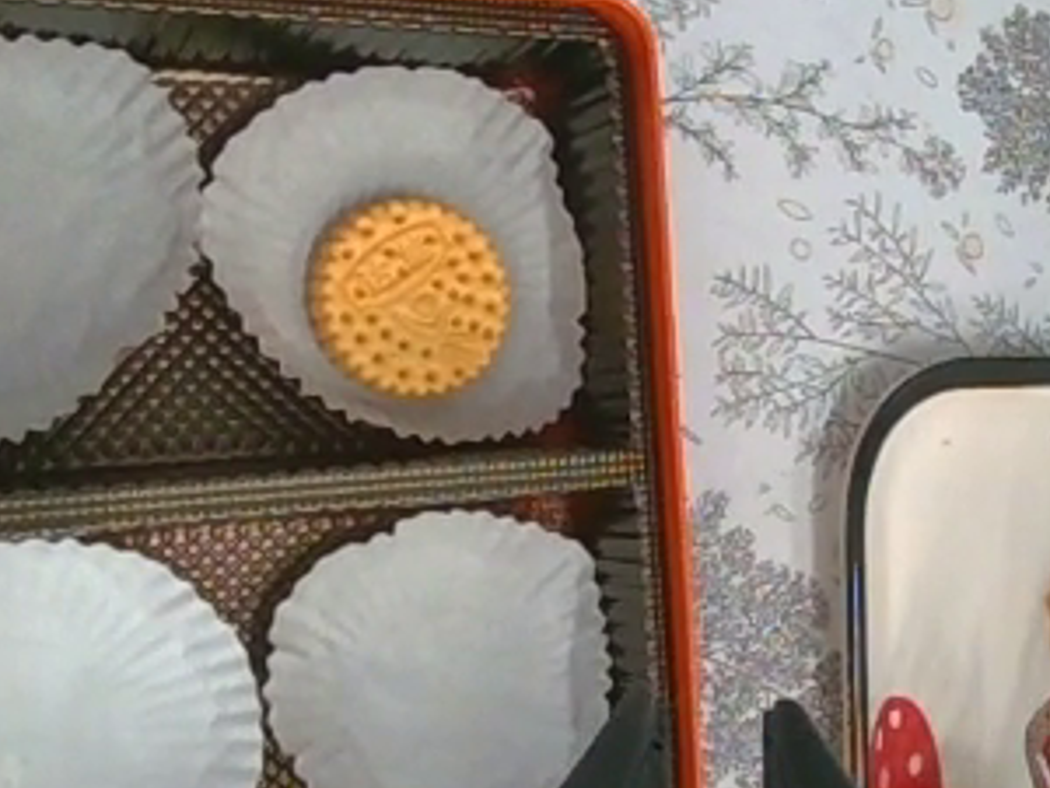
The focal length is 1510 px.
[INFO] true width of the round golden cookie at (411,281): 4.8cm
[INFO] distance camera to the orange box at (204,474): 33.6cm
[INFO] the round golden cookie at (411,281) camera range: 36.0cm
